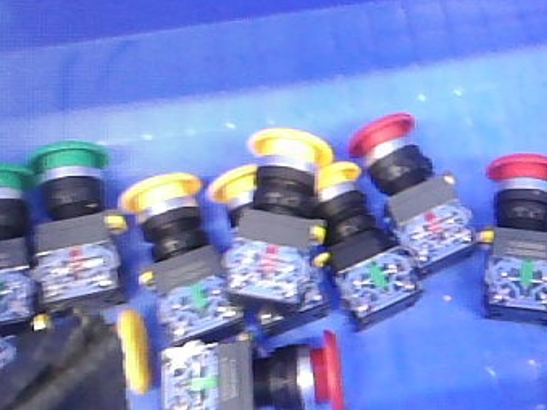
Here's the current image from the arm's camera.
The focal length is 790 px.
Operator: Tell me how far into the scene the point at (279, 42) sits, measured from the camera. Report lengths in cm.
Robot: 43.9 centimetres
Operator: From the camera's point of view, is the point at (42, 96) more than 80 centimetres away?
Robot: no
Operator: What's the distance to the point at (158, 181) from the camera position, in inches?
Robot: 14.7 inches
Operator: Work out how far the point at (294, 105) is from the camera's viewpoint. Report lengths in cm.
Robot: 42.5 centimetres
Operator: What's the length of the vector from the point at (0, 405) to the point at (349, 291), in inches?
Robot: 11.2 inches
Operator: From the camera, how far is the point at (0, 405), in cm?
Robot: 8.3 centimetres
